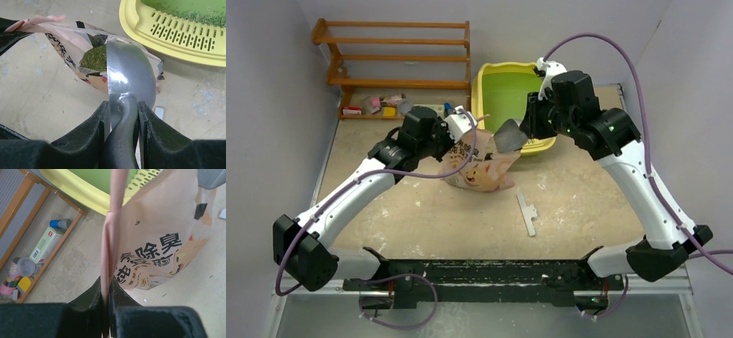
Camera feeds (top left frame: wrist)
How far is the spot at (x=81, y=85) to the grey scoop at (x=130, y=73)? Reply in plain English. 378 mm
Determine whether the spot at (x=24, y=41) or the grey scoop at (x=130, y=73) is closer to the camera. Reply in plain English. The grey scoop at (x=130, y=73) is in front.
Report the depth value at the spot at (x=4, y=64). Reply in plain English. Maybe 585 mm.
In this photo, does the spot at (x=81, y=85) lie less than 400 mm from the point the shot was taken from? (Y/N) N.
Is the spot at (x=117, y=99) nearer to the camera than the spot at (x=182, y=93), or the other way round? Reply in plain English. The spot at (x=117, y=99) is nearer.
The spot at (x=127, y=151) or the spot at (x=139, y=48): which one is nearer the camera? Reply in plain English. That's the spot at (x=127, y=151).
